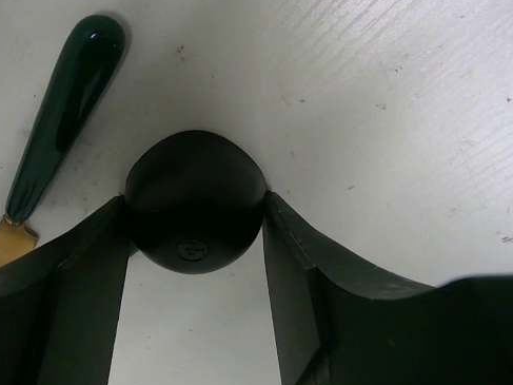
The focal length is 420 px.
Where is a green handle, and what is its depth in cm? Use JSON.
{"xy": [94, 47], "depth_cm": 11.1}
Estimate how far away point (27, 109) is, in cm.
12.9
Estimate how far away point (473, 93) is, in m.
0.125
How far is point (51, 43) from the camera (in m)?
0.117
